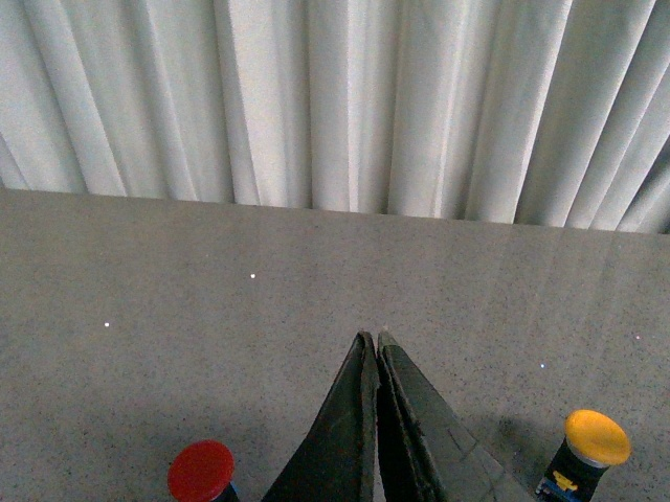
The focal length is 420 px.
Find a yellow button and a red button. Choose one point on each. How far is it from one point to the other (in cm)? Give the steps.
Yellow button: at (596, 440), depth: about 25.4 cm
Red button: at (200, 472), depth: about 24.9 cm
Difference across the image: about 24.2 cm
Depth difference = 25.4 - 24.9 = 0.5 cm
Total distance = sqrt(difference across the image^2 + depth difference^2) = sqrt(24.2^2 + 0.5^2) = 24.2 cm
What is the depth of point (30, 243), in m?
0.612
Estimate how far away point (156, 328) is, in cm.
45.7
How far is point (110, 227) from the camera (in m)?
0.660
